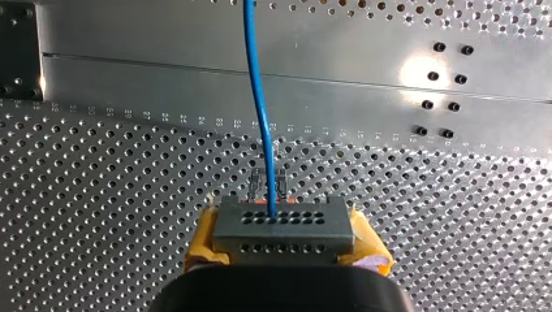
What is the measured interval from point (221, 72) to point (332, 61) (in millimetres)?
119

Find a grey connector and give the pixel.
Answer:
(284, 225)

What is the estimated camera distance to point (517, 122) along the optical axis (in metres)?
0.44

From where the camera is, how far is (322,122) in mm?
439

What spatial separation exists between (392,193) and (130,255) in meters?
0.33

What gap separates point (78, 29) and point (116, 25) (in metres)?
0.04

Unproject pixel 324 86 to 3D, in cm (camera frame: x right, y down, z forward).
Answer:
(5.1, -8.8, 42.6)

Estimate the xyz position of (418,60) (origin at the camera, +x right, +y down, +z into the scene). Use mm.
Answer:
(150, -114, 419)

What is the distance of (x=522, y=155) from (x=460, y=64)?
0.439ft

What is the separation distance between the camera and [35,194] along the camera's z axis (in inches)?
18.10

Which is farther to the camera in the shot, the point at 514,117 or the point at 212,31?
the point at 514,117

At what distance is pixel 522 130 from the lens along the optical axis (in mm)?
444

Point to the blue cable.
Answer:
(257, 98)

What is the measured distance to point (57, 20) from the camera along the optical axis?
15.86 inches

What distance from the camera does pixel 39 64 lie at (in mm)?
412

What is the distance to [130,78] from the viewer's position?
421mm

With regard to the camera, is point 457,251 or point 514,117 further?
point 457,251

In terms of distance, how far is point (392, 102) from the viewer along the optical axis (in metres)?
0.43
